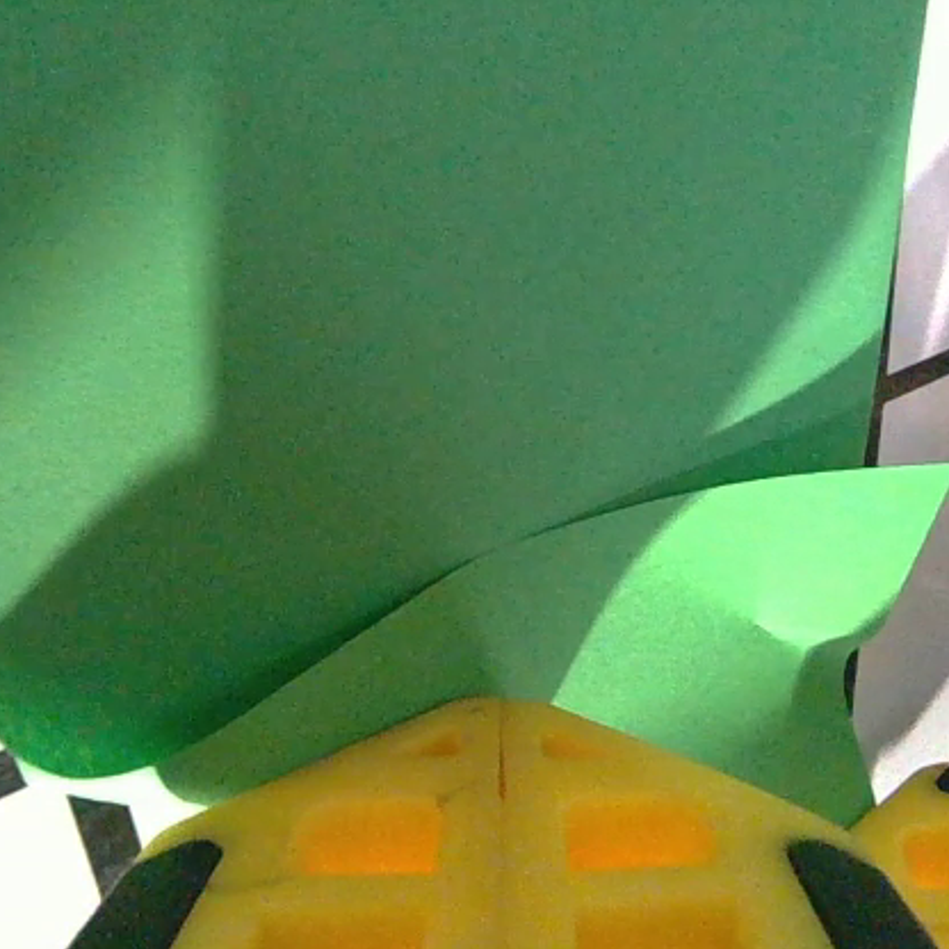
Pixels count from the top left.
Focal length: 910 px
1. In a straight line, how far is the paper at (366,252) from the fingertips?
5cm
